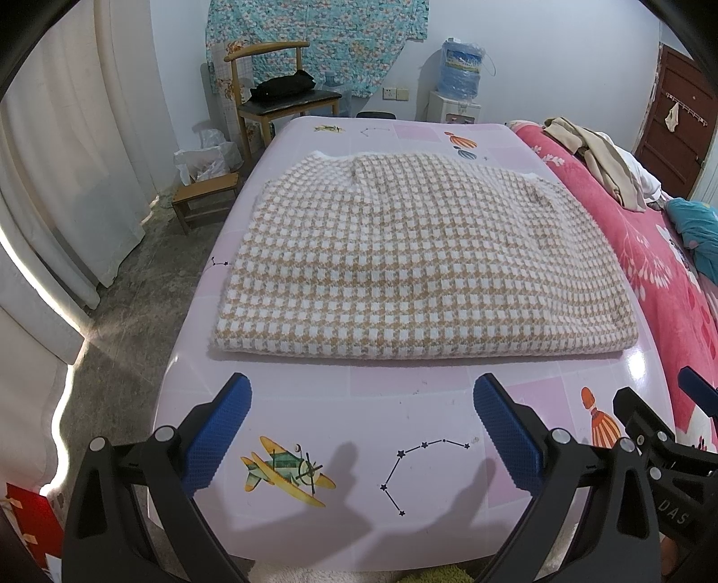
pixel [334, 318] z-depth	21.2 cm.
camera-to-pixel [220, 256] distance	27.4 cm.
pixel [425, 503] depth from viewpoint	15.0 cm.
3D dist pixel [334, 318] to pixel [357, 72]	161.0 cm.
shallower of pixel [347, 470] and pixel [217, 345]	Pixel [347, 470].
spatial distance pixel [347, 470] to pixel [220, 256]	24.4 cm.
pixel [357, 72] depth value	115.8 cm.
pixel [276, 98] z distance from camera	86.2 cm.
